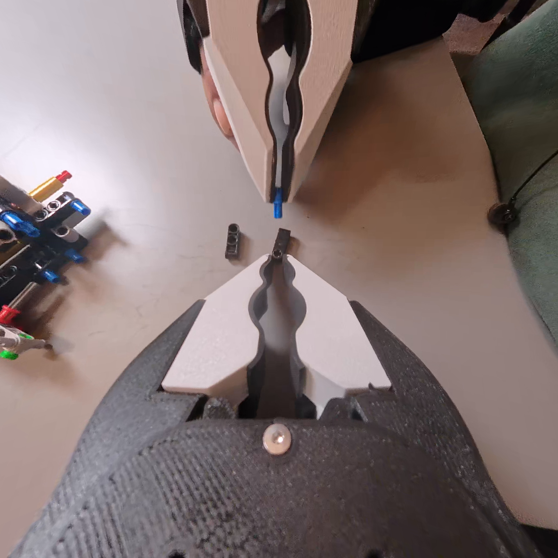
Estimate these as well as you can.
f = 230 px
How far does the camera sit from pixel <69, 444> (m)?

Close to 0.12 meters.

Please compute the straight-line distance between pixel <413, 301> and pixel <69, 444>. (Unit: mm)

I'd say 212 millimeters.

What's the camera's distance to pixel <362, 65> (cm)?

Maybe 21 centimeters.

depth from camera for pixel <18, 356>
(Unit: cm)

Approximately 13 centimeters.

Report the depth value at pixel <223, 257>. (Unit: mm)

155 millimeters.

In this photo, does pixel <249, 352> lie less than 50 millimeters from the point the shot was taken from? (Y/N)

N

